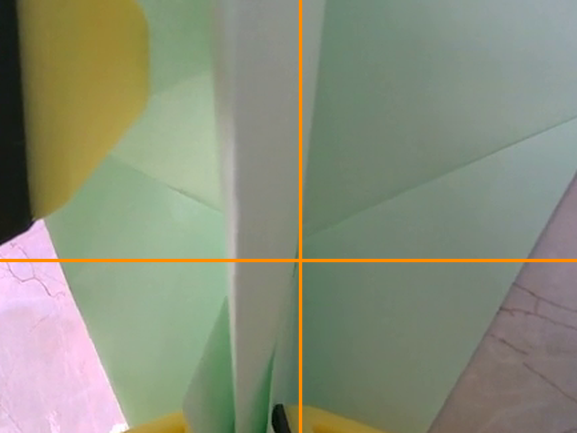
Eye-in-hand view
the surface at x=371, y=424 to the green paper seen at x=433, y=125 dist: 5.0 cm
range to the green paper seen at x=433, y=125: 8.3 cm
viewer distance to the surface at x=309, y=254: 9.6 cm
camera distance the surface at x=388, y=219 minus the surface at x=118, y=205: -4.5 cm
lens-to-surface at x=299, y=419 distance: 8.1 cm
